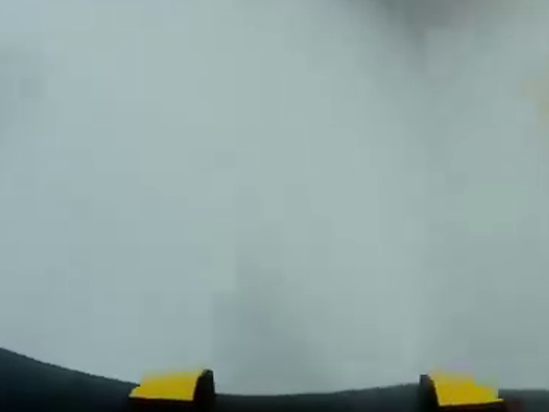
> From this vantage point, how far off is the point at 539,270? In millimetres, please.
567 mm.
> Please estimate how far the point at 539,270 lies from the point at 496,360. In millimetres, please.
259 mm.
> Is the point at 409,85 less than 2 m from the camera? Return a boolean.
True
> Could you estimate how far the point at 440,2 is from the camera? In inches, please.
40.4 in.
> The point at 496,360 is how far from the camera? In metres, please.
0.588 m.
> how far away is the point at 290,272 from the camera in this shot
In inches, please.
25.7 in.
